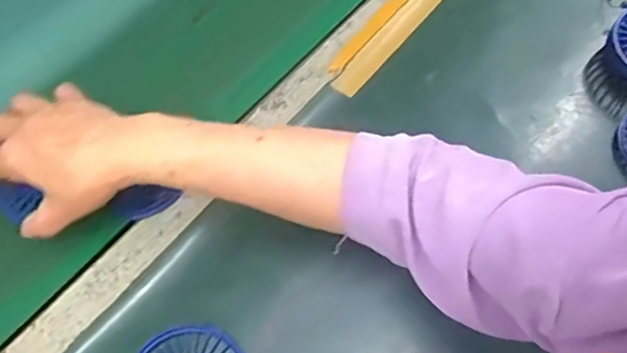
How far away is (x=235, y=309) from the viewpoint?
1.678 feet

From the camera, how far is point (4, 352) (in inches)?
19.80

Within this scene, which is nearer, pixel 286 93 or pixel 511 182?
pixel 511 182

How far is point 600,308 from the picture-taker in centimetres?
28.5

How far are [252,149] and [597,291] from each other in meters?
0.245

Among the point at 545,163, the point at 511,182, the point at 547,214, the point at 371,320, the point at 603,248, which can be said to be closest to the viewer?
the point at 603,248

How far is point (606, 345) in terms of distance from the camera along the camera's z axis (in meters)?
0.285

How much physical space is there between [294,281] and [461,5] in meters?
0.326

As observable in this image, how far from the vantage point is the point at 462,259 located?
0.400m

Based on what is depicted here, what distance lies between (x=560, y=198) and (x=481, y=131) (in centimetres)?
24.3

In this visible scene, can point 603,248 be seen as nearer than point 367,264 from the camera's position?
Yes

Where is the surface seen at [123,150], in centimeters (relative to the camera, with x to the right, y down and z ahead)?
(-12.7, -1.8, 42.9)

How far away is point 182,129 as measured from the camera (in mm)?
433

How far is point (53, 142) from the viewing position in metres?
0.434

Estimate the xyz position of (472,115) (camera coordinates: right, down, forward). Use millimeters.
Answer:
(153, -59, 593)

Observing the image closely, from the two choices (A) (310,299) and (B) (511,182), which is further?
(A) (310,299)

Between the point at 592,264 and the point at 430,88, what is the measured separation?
0.327m

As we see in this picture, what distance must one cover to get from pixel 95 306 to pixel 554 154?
417mm

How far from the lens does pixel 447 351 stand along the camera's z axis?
18.97 inches

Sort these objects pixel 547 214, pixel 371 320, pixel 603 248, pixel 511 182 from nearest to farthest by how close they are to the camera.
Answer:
pixel 603 248 < pixel 547 214 < pixel 511 182 < pixel 371 320

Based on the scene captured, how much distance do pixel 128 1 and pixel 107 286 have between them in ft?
1.139

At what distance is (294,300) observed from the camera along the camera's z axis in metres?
0.509

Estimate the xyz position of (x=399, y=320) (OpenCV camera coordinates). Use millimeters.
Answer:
(69, 115, 496)
